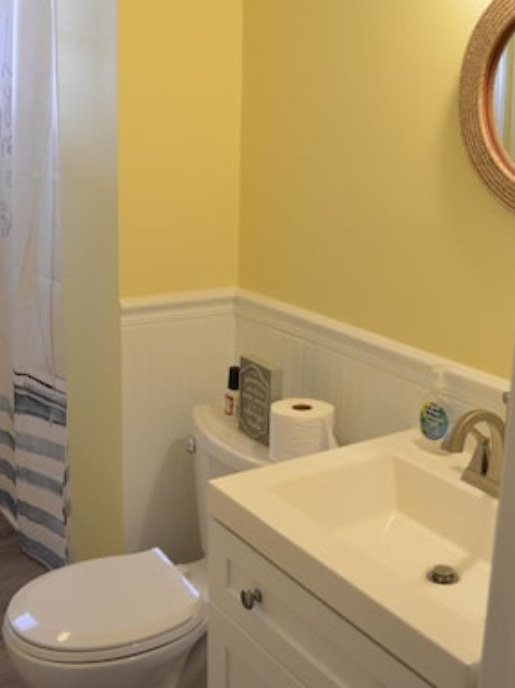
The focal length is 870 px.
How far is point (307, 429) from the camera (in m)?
1.856
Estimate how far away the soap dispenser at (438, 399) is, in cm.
170.6
